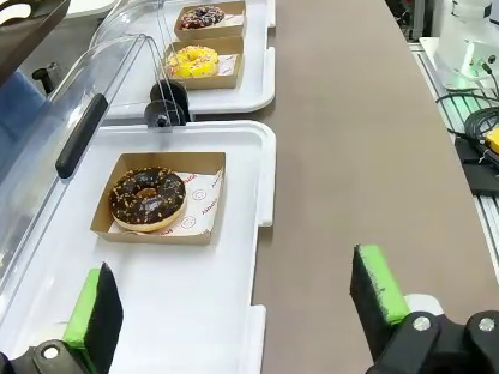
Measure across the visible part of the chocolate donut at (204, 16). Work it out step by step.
Physical size ≈ 8.3 cm
Edge pixels: (182, 17), (223, 17)
Size in the image = 223 − 182 = 41 px
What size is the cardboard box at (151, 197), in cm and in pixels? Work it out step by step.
Physical size ≈ 14.3 cm
Edge pixels: (102, 196), (219, 199)
Size in the image = √((219 − 102)² + (199 − 196)²) = 117 px
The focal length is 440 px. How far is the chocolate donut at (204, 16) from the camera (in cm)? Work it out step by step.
Distance = focal length × physical size ÷ size in the image = 440 × 8.3 ÷ 41 = 89.1 cm
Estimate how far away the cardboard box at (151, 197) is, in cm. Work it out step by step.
Distance = focal length × physical size ÷ size in the image = 440 × 14.3 ÷ 117 = 53.8 cm
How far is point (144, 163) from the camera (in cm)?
56.4
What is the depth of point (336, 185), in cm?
51.5
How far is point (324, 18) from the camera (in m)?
0.86
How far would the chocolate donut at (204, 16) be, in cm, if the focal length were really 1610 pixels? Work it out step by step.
Distance = focal length × physical size ÷ size in the image = 1610 × 8.3 ÷ 41 = 325.9 cm
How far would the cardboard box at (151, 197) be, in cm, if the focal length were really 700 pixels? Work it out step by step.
Distance = focal length × physical size ÷ size in the image = 700 × 14.3 ÷ 117 = 85.6 cm
